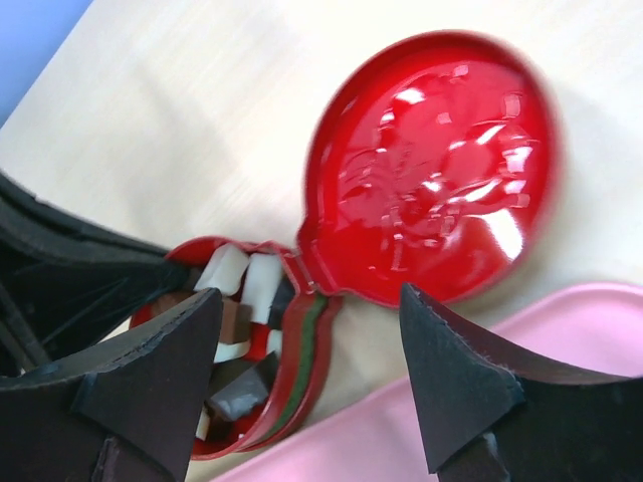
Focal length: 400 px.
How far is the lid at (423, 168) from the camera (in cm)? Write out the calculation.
True span ≈ 10.5 cm
Edge pixels: (308, 153), (551, 185)
Apparent span = √((551 − 308)² + (185 − 153)²) = 245 px
Distance = focal length × true span / apparent span = 400 × 10.5 / 245 = 17.1 cm
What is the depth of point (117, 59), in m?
0.370
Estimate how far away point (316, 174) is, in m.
0.195
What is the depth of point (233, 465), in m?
0.217
